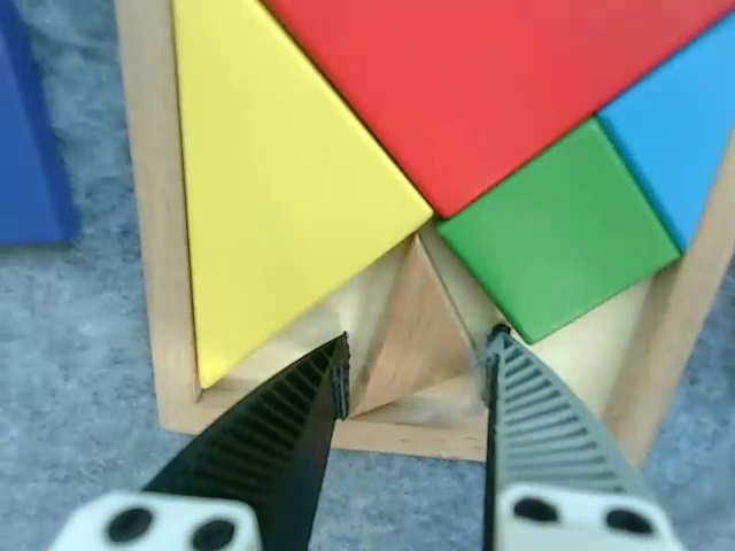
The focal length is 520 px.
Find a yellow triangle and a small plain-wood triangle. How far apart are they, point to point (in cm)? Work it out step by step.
Yellow triangle: at (296, 200), depth: about 10.4 cm
Small plain-wood triangle: at (422, 350), depth: about 11.8 cm
Gap across the image: about 4.2 cm
Depth gap = 11.8 - 10.4 = 1.4 cm
Distance = sqrt(gap across the image^2 + depth gap^2) = sqrt(4.2^2 + 1.4^2) = 4.4 cm
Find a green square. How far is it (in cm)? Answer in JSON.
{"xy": [557, 240], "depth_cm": 10.6}
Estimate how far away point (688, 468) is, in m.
0.138
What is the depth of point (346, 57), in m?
0.093
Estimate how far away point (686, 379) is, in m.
0.128
